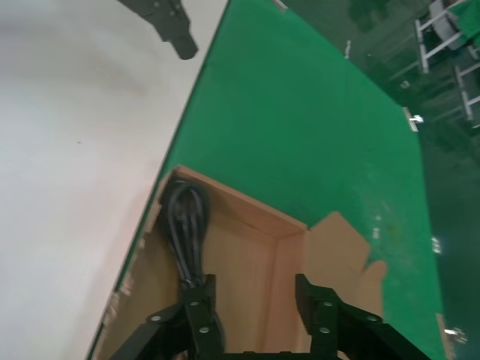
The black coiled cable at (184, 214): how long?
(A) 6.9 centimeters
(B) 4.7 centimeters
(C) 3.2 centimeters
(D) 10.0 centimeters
D
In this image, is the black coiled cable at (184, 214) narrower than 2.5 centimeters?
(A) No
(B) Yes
A
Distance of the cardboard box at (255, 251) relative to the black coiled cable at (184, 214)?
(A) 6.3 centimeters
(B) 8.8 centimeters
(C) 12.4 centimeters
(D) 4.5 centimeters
C
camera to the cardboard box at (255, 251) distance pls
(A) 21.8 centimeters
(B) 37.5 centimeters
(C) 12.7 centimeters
B
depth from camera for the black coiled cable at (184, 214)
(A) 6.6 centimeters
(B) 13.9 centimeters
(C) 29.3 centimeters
C
